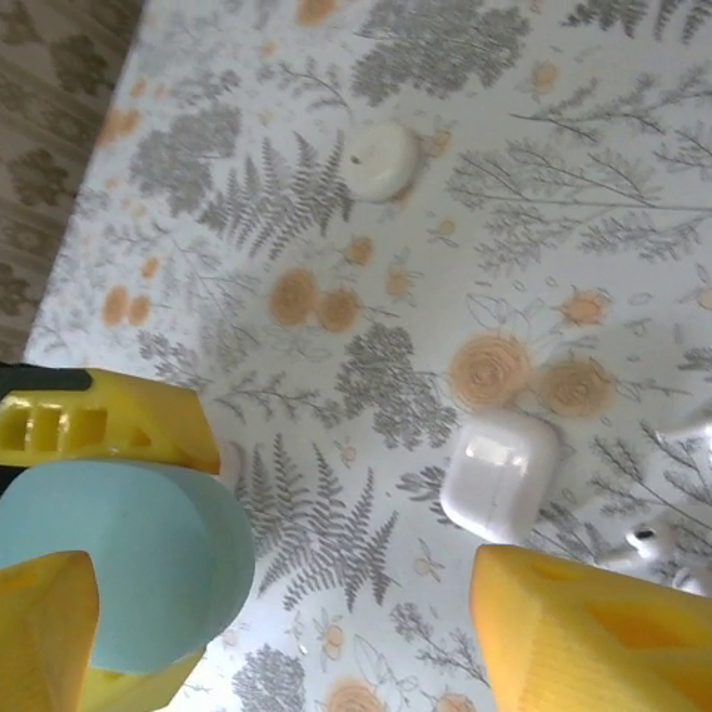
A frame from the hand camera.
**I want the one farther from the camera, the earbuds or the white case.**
The white case is more distant.

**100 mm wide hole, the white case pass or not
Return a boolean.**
true

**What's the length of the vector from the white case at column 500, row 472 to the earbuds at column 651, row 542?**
Around 62 mm, point to point.

